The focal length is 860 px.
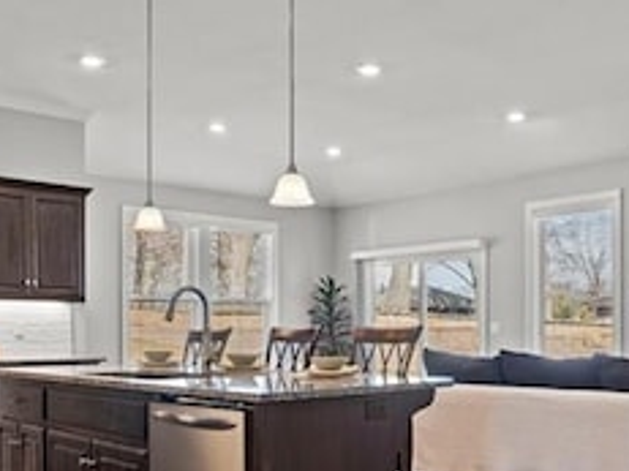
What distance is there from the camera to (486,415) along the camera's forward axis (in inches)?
195

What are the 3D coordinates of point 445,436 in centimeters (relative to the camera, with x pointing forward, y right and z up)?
(518, 81, -125)

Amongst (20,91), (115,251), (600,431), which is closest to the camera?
(600,431)

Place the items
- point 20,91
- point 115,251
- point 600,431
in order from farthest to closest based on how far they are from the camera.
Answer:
point 115,251 → point 20,91 → point 600,431

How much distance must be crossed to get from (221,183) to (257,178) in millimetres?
383

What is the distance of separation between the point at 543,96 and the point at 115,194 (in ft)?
14.0

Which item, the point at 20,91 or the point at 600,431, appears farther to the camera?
the point at 20,91

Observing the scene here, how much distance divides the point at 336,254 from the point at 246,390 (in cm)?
767

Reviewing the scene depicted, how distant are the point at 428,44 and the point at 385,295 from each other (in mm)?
4776

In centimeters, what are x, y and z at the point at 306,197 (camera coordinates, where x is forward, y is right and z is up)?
(404, -3, 16)

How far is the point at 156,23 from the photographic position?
5220 mm

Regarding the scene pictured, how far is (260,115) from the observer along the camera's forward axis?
24.2ft

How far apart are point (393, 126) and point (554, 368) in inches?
135

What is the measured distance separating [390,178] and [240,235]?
1.83 metres

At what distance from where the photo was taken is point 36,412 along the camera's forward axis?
166 inches

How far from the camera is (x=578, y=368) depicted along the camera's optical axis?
189 inches

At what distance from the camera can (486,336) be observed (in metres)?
8.84

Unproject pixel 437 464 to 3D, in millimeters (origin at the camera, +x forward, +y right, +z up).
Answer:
(5228, 768, -1435)

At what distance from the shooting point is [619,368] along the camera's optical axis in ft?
15.0

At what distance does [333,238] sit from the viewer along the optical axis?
10.6 m

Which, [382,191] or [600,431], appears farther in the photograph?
[382,191]

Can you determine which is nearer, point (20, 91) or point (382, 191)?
point (20, 91)

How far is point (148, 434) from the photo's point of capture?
10.7 ft
